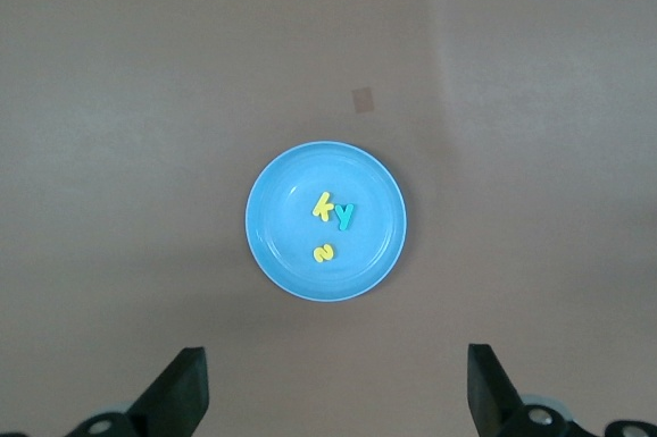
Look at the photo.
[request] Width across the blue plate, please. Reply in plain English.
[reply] Approximately 19.9cm.
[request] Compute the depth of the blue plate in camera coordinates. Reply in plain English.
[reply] I'd estimate 55.7cm.
